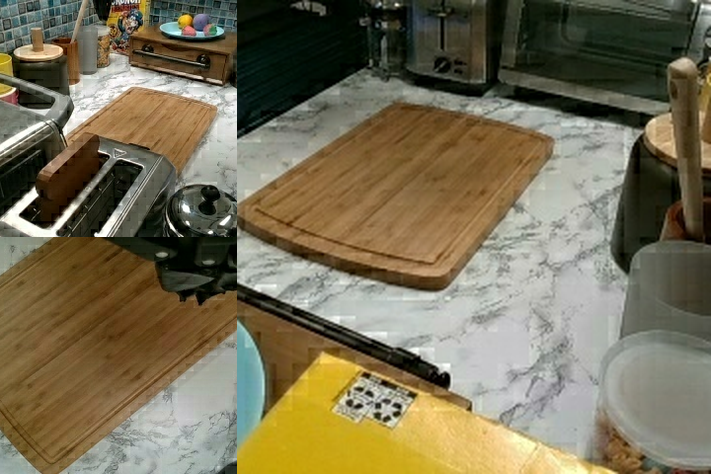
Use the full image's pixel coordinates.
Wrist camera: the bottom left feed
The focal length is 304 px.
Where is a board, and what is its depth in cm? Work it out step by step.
Pixel: (88, 351)
Endpoints: (36, 250), (153, 395)
Apparent span = √((153 − 36)² + (395 − 250)²) = 186 px
Real span ≈ 29.3 cm
Depth = focal length × real span ÷ apparent span = 304 × 29.3 ÷ 186 = 47.9 cm
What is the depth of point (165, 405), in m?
0.450
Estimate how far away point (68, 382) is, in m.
0.443
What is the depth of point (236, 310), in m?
0.460
